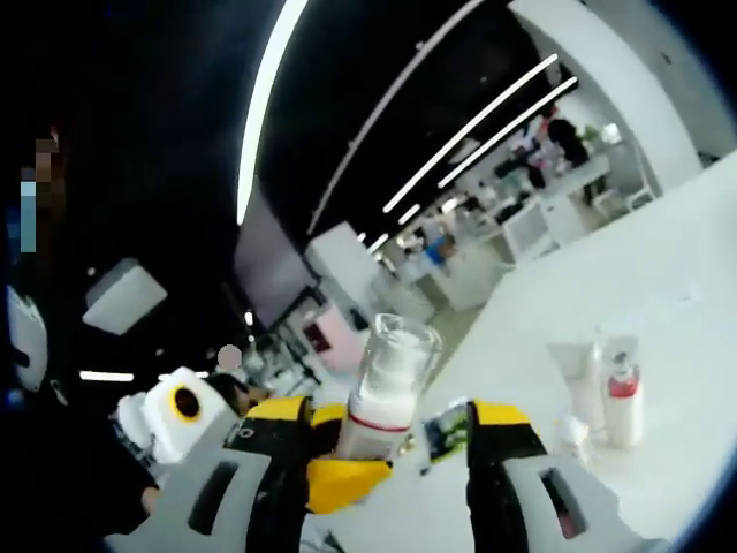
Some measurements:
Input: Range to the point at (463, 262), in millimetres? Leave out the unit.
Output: 2725
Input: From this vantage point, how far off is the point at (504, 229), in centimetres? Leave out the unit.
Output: 148.9
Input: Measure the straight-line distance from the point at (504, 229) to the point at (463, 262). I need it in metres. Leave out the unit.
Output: 1.243
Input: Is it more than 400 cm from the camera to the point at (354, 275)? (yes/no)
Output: yes
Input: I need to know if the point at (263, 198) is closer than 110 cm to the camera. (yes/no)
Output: yes
